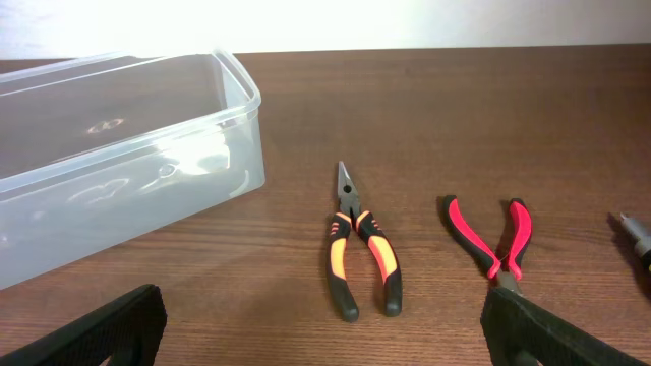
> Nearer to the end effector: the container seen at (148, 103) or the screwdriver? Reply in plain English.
Of the container and the screwdriver, the fingertips are closer to the screwdriver.
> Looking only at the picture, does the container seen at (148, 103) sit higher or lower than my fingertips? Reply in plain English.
In the picture, the container seen at (148, 103) appears higher than the fingertips.
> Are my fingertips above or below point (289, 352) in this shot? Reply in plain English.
The fingertips appear above point (289, 352) in the shot.
